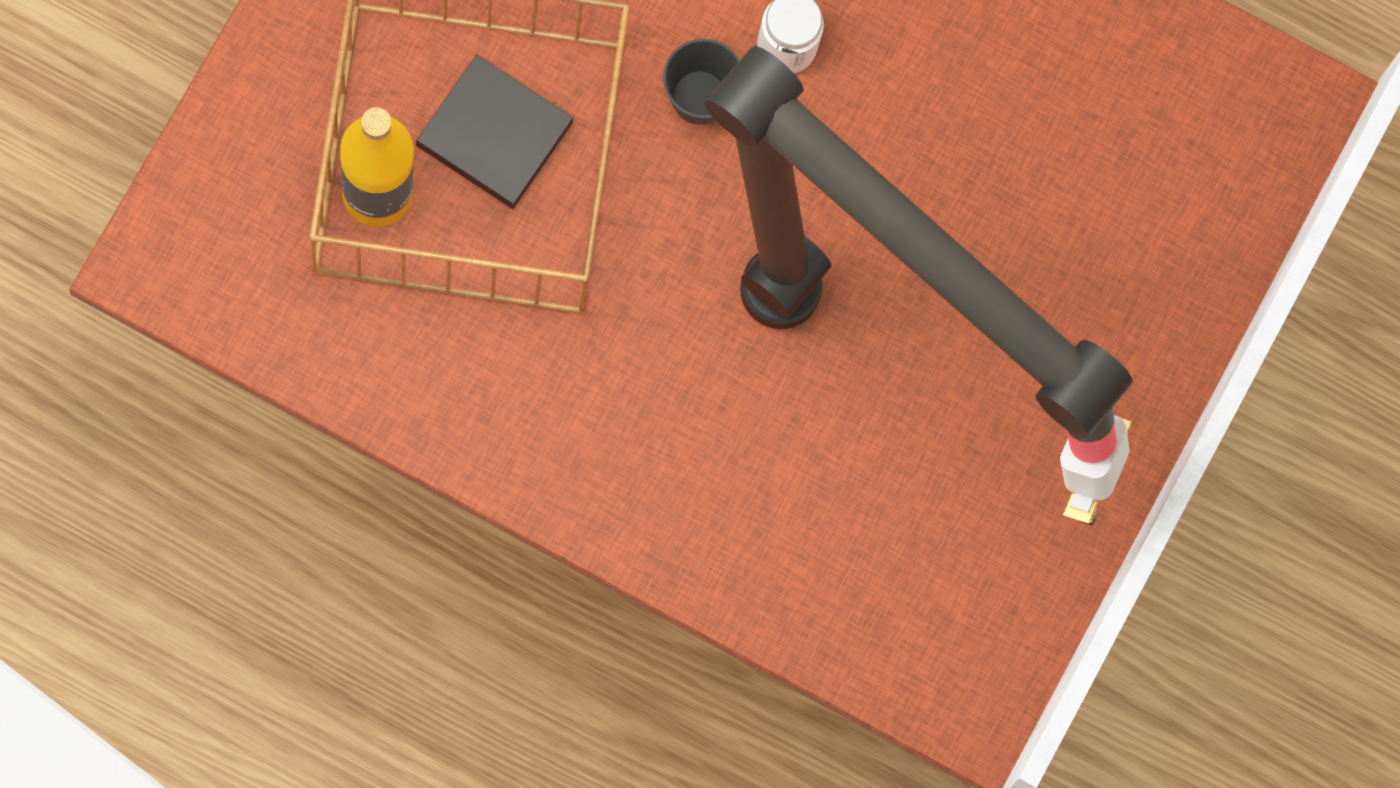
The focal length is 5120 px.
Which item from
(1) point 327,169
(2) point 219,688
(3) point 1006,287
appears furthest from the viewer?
(2) point 219,688

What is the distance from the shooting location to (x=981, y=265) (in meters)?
4.99

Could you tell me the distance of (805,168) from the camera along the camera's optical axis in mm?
4935

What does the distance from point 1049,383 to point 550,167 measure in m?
0.75

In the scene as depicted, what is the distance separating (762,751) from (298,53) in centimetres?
117.9

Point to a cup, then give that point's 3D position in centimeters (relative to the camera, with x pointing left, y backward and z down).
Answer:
(696,76), at (0.4, -554.6, -34.4)

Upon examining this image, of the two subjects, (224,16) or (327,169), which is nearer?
(327,169)

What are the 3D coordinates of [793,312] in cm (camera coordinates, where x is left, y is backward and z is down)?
(-10.0, -546.8, -8.7)

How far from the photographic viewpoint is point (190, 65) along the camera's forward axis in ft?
20.86

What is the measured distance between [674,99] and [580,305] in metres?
0.26

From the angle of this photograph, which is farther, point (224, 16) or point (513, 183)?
point (224, 16)

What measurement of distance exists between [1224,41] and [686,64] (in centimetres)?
59.3

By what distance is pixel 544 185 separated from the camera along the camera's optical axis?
551.6 centimetres

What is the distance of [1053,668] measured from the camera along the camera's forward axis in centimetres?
544.2

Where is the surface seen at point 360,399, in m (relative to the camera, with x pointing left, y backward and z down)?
(0.362, -5.458, 0.006)

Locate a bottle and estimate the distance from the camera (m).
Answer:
[377,168], 5.292 m

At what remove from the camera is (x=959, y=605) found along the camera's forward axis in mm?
5450

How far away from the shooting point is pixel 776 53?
17.997 feet

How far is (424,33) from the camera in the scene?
554.2cm
